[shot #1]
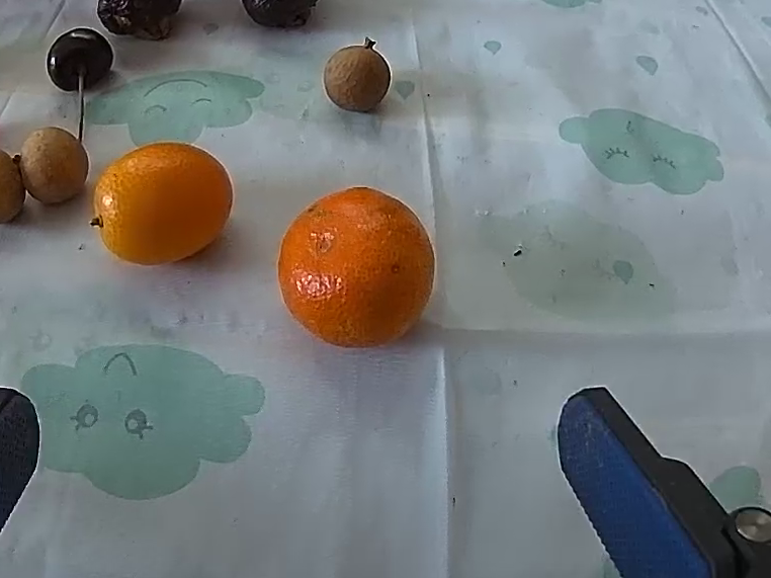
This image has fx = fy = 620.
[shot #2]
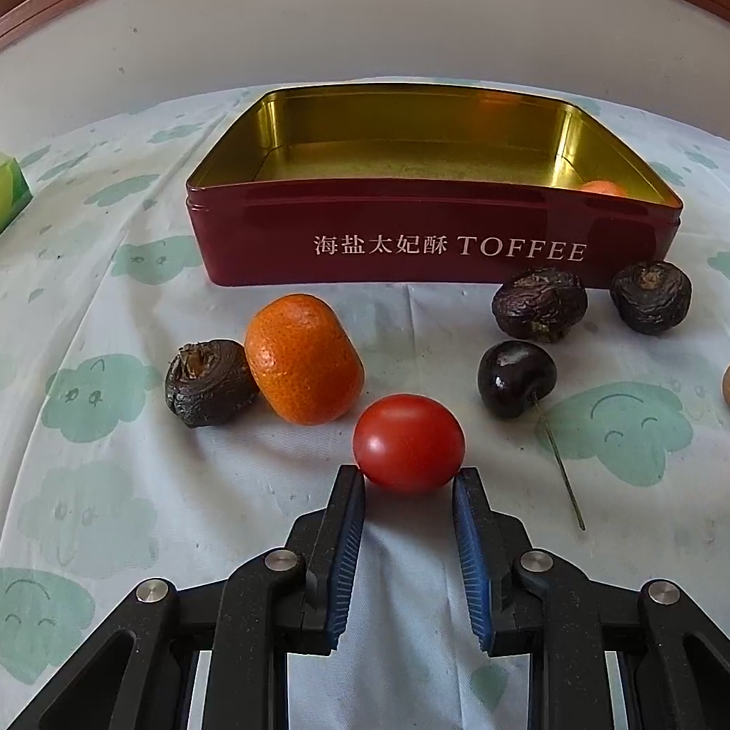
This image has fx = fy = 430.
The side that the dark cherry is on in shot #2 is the right.
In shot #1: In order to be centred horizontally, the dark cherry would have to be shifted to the right.
